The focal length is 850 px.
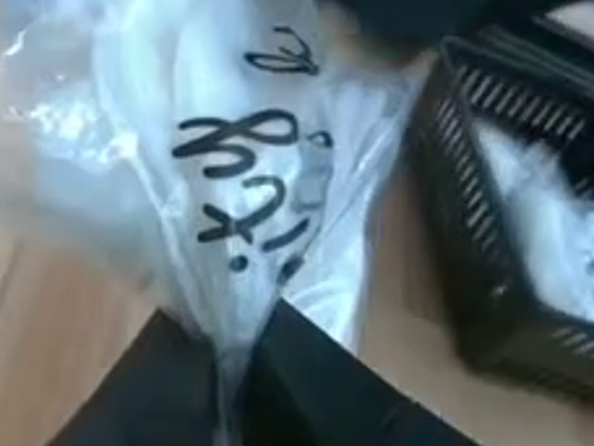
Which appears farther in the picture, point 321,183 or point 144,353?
point 321,183

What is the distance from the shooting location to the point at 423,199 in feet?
1.260

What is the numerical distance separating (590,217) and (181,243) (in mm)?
294

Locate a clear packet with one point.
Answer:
[162,129]

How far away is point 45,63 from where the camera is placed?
102 millimetres

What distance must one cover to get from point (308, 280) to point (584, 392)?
25.7cm

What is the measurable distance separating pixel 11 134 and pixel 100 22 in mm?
19

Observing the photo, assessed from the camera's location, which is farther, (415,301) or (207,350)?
(415,301)

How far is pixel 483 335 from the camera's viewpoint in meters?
0.317

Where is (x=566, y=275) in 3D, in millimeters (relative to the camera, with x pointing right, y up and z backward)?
(93, -18, -318)

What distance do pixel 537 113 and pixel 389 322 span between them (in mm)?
153

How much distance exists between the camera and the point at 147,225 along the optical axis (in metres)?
0.098

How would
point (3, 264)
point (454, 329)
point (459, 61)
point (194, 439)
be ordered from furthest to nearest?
point (459, 61)
point (454, 329)
point (3, 264)
point (194, 439)

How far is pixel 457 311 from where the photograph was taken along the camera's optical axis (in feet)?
1.106

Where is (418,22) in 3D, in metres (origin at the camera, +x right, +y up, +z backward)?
(0.021, 0.036, -0.154)

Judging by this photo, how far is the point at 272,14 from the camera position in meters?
0.118

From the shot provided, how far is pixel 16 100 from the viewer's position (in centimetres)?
10.1

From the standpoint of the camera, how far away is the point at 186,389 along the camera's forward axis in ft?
0.247
